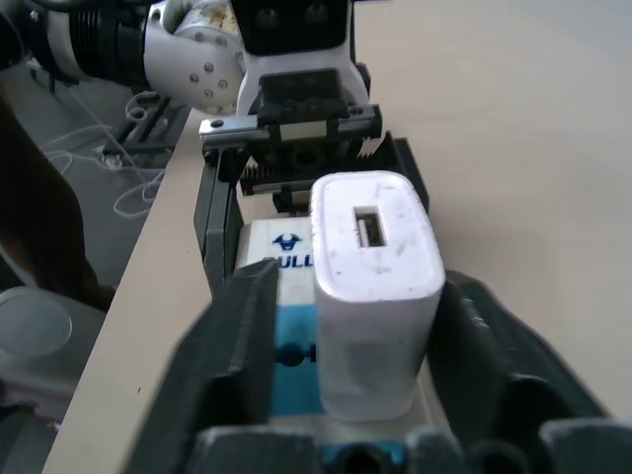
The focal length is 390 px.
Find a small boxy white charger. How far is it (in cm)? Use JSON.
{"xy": [378, 267], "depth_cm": 7.7}
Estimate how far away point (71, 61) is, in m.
0.237
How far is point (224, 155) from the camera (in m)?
0.159
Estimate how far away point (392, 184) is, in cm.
10.6
